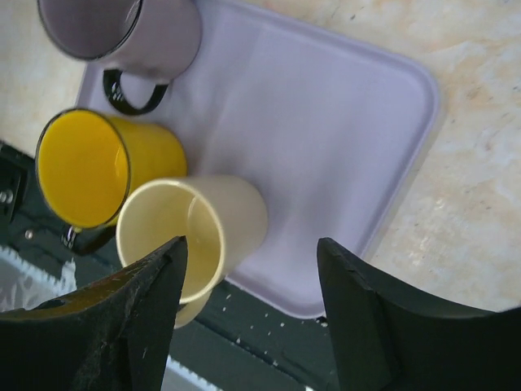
is the lavender rectangular tray at 326,122 on the gripper's right side
Return a boolean.
Answer:
true
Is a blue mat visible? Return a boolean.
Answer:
false
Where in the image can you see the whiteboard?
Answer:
whiteboard not visible
